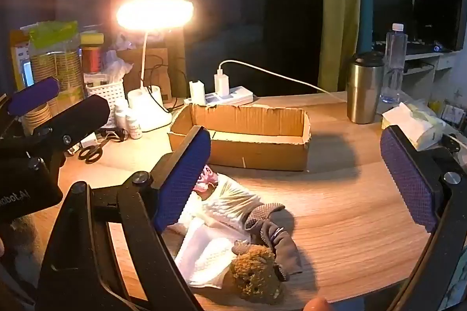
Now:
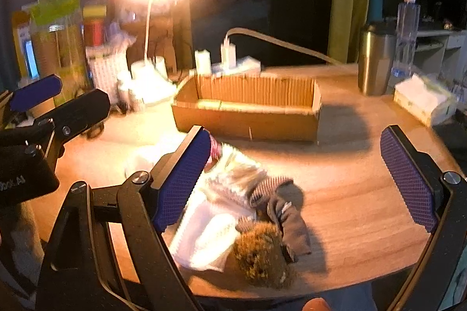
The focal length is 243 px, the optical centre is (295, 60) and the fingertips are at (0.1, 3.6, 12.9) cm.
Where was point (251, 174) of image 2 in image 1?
[245, 200]
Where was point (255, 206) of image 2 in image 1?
[250, 231]
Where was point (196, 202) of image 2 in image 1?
[194, 226]
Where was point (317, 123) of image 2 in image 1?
[306, 152]
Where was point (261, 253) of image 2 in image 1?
[256, 272]
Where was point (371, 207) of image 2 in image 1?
[357, 231]
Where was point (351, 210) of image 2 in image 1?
[338, 234]
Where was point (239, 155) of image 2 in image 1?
[233, 183]
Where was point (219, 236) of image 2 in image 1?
[217, 258]
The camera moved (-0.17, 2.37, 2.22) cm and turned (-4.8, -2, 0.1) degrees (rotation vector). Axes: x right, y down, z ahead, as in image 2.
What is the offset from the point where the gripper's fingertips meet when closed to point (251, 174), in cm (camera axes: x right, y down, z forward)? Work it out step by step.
In image 1: (245, 200)
Lens distortion: too large to triangulate
Estimated depth ≈ 29.5 cm
Right of the camera ≈ -5.8 cm
Down from the camera ≈ 15.2 cm
From the fingertips = (right, down, depth) - fingertips = (-5.8, 15.2, 29.5) - (0.1, 3.6, 12.9) = (-5.9, 11.6, 16.6) cm
Would the fingertips close on that exact spot? no
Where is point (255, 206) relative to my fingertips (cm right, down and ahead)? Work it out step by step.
In image 1: (250, 231)
Lens distortion: too large to triangulate
Estimated depth ≈ 24.7 cm
Right of the camera ≈ -4.7 cm
Down from the camera ≈ 17.4 cm
From the fingertips = (right, down, depth) - fingertips = (-4.7, 17.4, 24.7) - (0.1, 3.6, 12.9) = (-4.8, 13.8, 11.8) cm
Would the fingertips close on that exact spot? no
